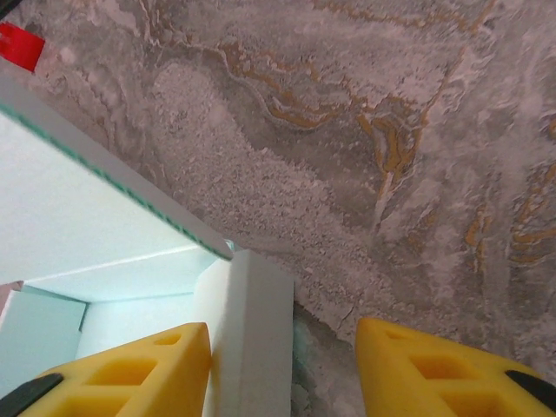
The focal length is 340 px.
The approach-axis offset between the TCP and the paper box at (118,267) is 38 mm.
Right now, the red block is 373 mm from the gripper tips.
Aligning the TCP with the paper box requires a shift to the left.
